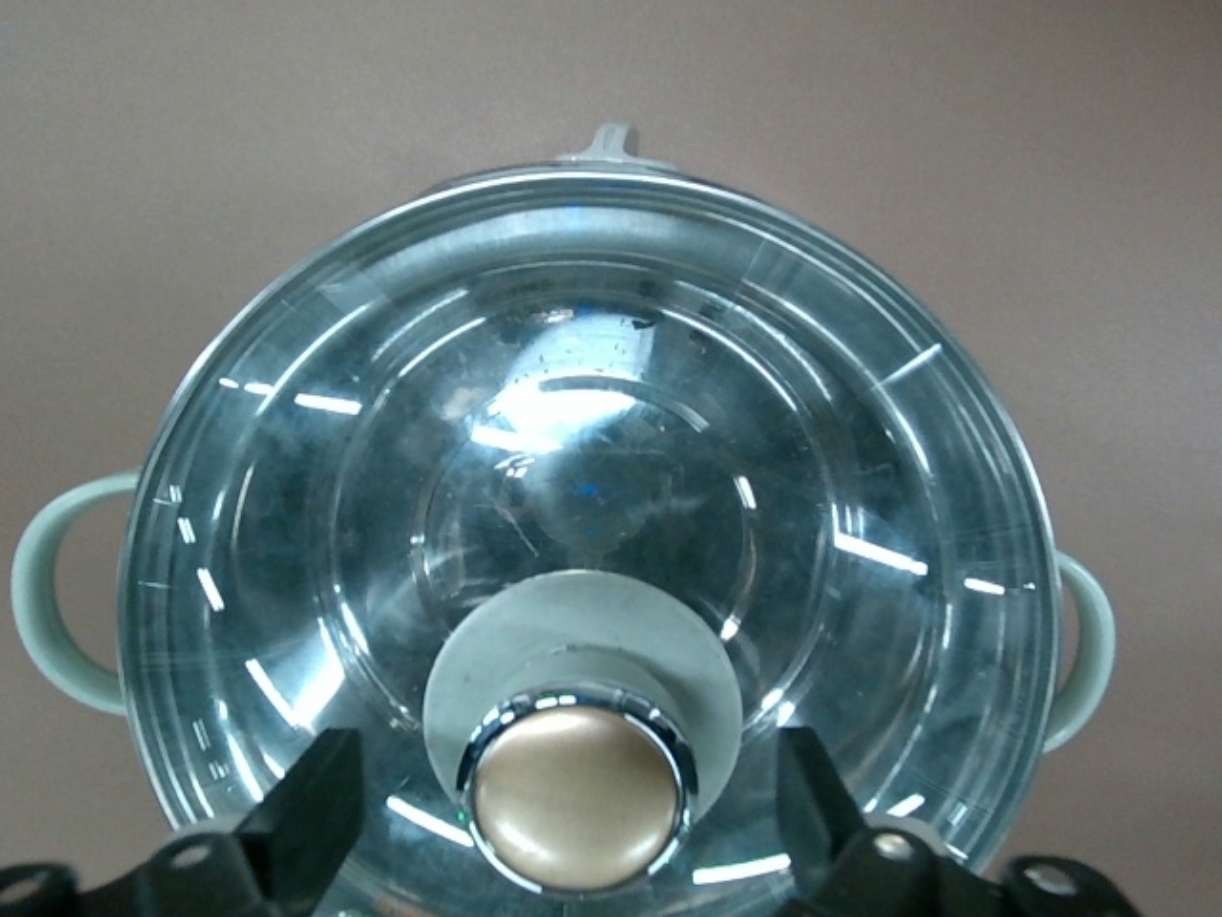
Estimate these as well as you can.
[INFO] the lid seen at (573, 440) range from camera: 0.203m
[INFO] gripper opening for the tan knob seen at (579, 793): 0.038m
